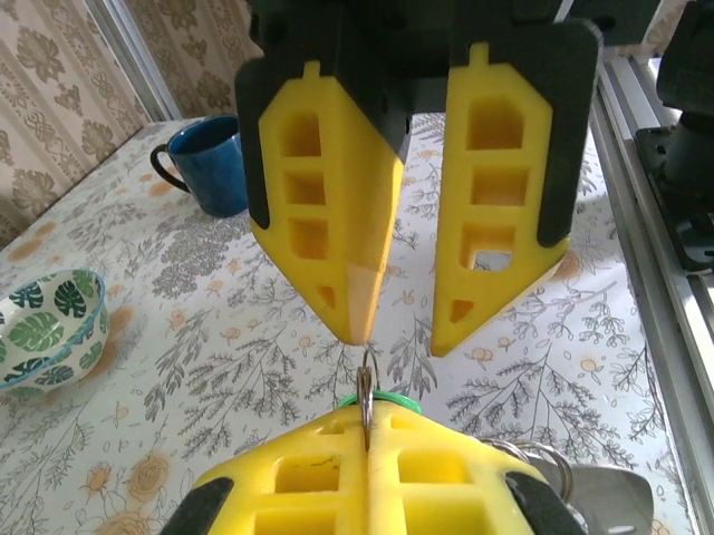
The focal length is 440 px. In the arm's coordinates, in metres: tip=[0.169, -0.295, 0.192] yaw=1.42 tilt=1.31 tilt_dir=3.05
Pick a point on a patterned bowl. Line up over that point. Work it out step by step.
Patterned bowl: at (56, 317)
Spot straight below the gripper: below the image
Gap right in the image ≈ -0.321 m
Gap up in the image ≈ 0.220 m
Image right, in the arm's axes = (cos(yaw), sin(yaw)) = (cos(1.42), sin(1.42)) = (0.150, 0.989)
Image up, in the arm's axes = (-sin(yaw), cos(yaw)) = (-0.989, 0.150)
Move = gap right · image right + gap up · image up = -0.321 · (0.150, 0.989) + 0.220 · (-0.989, 0.150) = (-0.266, -0.284) m
Goal = tip + move = (0.169, -0.295) + (-0.266, -0.284) = (-0.097, -0.579) m
Distance to move = √((-0.266)² + (-0.284)²) = 0.389 m
Lined up already (within 0.02 m)? 0.389 ≥ 0.02, so no
